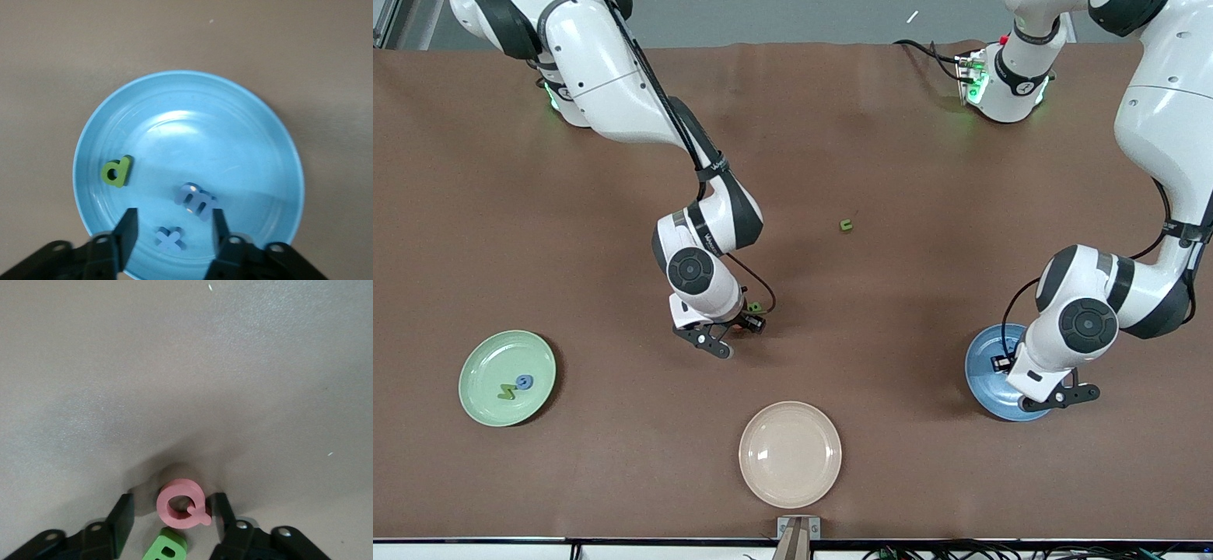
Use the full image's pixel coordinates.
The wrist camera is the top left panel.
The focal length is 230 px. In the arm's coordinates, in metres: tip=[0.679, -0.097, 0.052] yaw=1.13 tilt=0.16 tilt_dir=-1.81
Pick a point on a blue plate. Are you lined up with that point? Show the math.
Blue plate: at (257, 116)
Going straight down, the gripper lands at: (185, 203)
Gap right in the image ≈ 0.062 m
Gap up in the image ≈ 0.079 m
Image right, in the arm's axes = (cos(yaw), sin(yaw)) = (cos(1.13), sin(1.13)) = (0.427, 0.904)
Image up, in the arm's axes = (-sin(yaw), cos(yaw)) = (-0.904, 0.427)
Move = gap right × image right + gap up × image up = 0.062 × (0.427, 0.904) + 0.079 × (-0.904, 0.427) = (-0.045, 0.090) m
Goal = tip + move = (0.679, -0.097) + (-0.045, 0.090) = (0.634, -0.007) m
Distance to move = √((-0.045)² + 0.090²) = 0.101 m
Lined up (within 0.02 m)? 0.101 ≥ 0.02, so no
